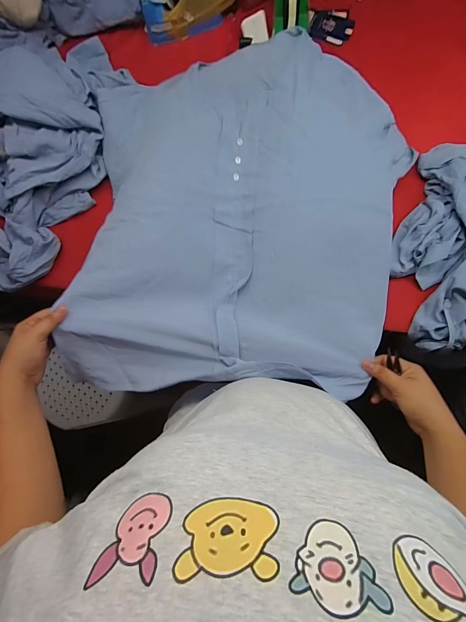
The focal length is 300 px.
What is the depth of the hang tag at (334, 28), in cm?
61.3
